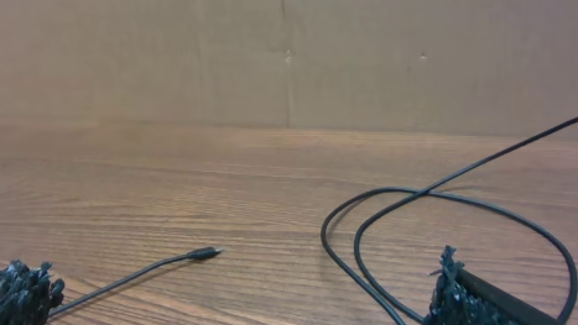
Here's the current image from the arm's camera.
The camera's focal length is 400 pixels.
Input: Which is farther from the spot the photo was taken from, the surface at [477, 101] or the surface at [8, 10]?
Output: surface at [8, 10]
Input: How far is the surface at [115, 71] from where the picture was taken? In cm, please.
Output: 69.8
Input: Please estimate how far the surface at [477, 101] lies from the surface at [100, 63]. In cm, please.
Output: 62.4
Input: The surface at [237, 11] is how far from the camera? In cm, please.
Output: 60.0
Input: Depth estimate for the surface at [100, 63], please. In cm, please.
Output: 69.9
